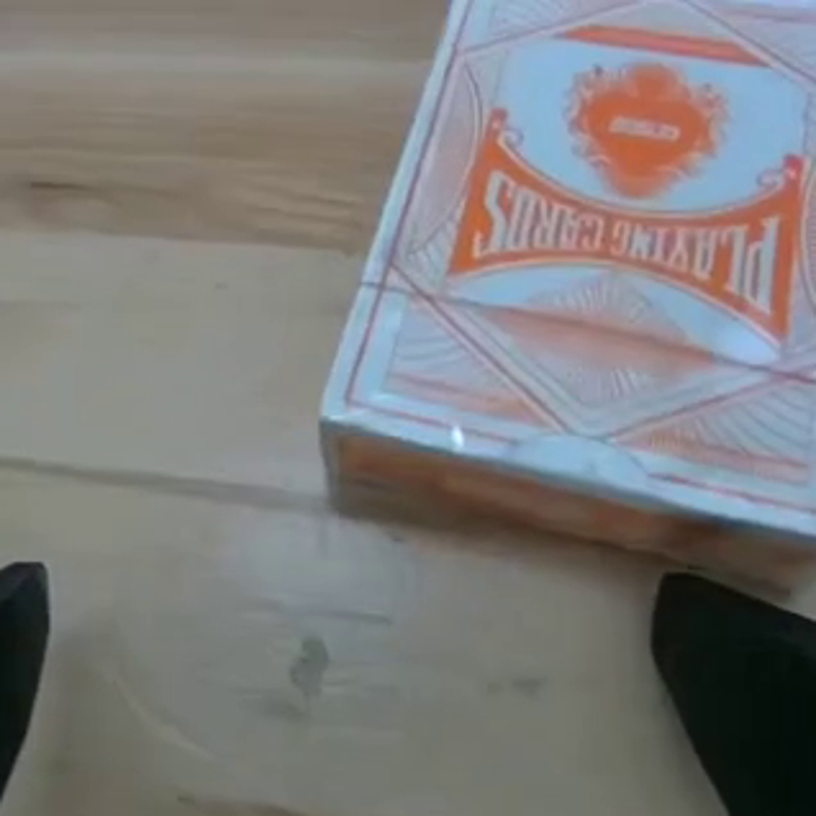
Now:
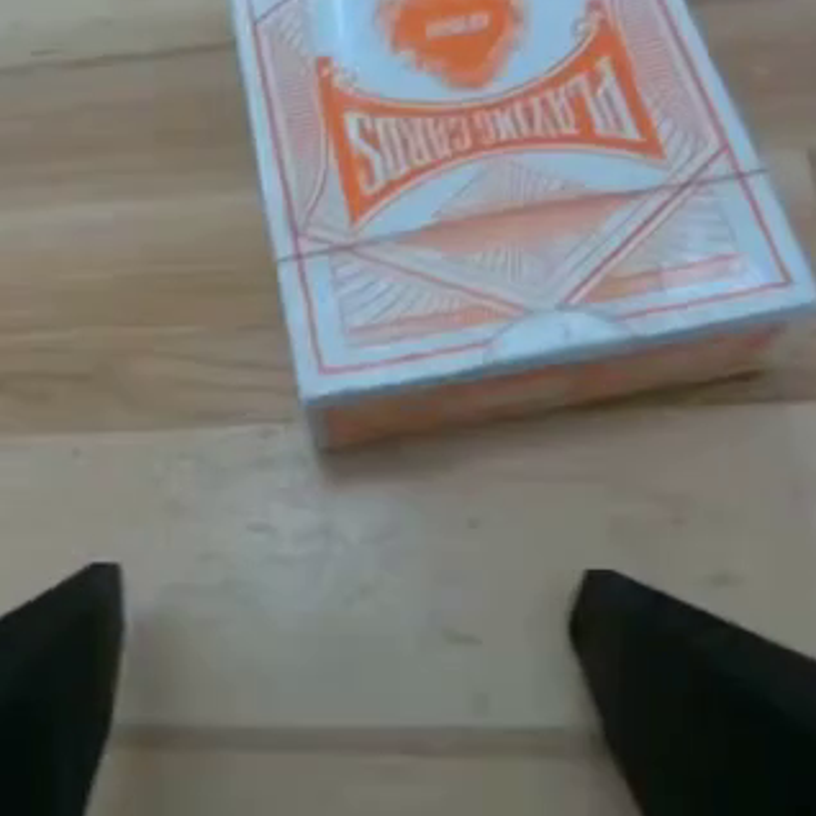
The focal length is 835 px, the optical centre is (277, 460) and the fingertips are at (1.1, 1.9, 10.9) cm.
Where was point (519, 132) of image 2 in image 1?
[651, 255]
